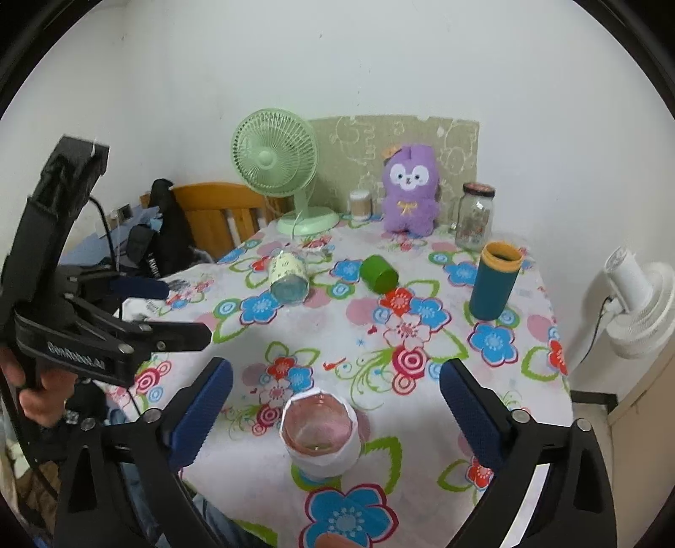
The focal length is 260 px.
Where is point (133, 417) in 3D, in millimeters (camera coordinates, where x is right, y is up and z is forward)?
(-282, -180, 244)

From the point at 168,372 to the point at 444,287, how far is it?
1.520 feet

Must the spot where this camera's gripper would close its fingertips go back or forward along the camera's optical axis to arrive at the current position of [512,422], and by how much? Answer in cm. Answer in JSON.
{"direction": "back", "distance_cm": 6.8}

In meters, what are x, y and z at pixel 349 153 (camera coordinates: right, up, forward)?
(0.036, 0.361, 0.629)

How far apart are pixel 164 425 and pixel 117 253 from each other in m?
1.296

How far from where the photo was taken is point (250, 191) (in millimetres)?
774

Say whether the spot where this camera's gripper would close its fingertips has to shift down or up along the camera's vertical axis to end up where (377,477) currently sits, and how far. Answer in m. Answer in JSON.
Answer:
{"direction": "down", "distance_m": 0.142}

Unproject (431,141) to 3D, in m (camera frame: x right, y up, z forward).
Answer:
(0.231, 0.355, 0.524)

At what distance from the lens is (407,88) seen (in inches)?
18.32

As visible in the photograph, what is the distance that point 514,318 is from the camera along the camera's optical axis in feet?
1.103

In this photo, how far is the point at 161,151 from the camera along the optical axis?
0.864m

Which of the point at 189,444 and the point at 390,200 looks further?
the point at 390,200

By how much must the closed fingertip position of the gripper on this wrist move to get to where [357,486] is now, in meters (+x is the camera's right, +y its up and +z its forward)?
(0.018, -0.149, 0.060)

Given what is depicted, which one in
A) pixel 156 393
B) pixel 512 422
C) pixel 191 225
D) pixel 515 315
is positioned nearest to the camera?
pixel 512 422

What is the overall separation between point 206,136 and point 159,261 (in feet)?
1.739

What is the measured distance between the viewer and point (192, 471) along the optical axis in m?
0.197

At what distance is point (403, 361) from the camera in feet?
1.008

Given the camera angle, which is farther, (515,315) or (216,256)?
(216,256)

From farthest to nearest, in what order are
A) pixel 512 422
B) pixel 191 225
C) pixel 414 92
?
pixel 191 225, pixel 414 92, pixel 512 422

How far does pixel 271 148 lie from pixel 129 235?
2.996ft

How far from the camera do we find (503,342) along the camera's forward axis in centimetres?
30.5

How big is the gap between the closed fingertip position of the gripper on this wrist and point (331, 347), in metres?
0.214

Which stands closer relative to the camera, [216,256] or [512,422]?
[512,422]

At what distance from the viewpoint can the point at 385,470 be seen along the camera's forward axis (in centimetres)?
20.0

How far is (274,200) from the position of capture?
0.750 metres

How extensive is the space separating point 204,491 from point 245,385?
0.481ft

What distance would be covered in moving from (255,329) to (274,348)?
0.056 m
